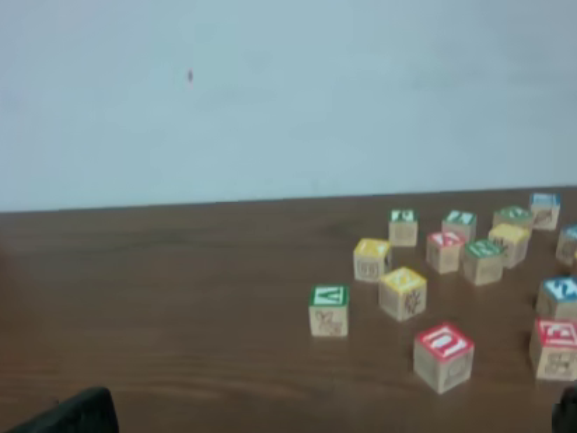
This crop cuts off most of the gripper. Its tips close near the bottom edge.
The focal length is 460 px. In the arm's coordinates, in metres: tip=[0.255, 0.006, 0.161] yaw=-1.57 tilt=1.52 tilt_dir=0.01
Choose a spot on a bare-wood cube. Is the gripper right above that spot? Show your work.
Bare-wood cube: at (444, 349)
Spot straight below the gripper: below the image
Offset right in the image ≈ 0.070 m
Offset up in the image ≈ 0.172 m
Image right, in the arm's axes = (cos(yaw), sin(yaw)) = (cos(-1.57), sin(-1.57)) = (0.001, -1.000)
Image up, in the arm's axes = (-sin(yaw), cos(yaw)) = (1.000, 0.001)
Move = offset right × image right + offset up × image up = 0.070 × (0.001, -1.000) + 0.172 × (1.000, 0.001) = (0.172, -0.070) m
Target = tip + move = (0.255, 0.006) + (0.172, -0.070) = (0.427, -0.064) m
Length of the move = √(0.172² + (-0.070)²) = 0.186 m
Lined up (within 0.02 m)? 0.186 ≥ 0.02, so no
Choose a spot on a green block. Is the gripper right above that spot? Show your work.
Green block: at (329, 294)
Spot straight below the gripper: below the image
Offset right in the image ≈ -0.008 m
Offset up in the image ≈ 0.242 m
Image right, in the arm's axes = (cos(yaw), sin(yaw)) = (cos(-1.57), sin(-1.57)) = (0.001, -1.000)
Image up, in the arm's axes = (-sin(yaw), cos(yaw)) = (1.000, 0.001)
Move = offset right × image right + offset up × image up = -0.008 × (0.001, -1.000) + 0.242 × (1.000, 0.001) = (0.242, 0.008) m
Target = tip + move = (0.255, 0.006) + (0.242, 0.008) = (0.497, 0.014) m
Length of the move = √(0.242² + 0.008²) = 0.242 m
Lined up (within 0.02 m)? 0.242 ≥ 0.02, so no
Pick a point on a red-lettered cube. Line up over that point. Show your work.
Red-lettered cube: at (556, 338)
Spot straight below the gripper: below the image
Offset right in the image ≈ 0.148 m
Offset up in the image ≈ 0.177 m
Image right, in the arm's axes = (cos(yaw), sin(yaw)) = (cos(-1.57), sin(-1.57)) = (0.001, -1.000)
Image up, in the arm's axes = (-sin(yaw), cos(yaw)) = (1.000, 0.001)
Move = offset right × image right + offset up × image up = 0.148 × (0.001, -1.000) + 0.177 × (1.000, 0.001) = (0.177, -0.148) m
Target = tip + move = (0.255, 0.006) + (0.177, -0.148) = (0.432, -0.142) m
Length of the move = √(0.177² + (-0.148)²) = 0.231 m
Lined up before the move (within 0.02 m)? 0.231 ≥ 0.02, so no
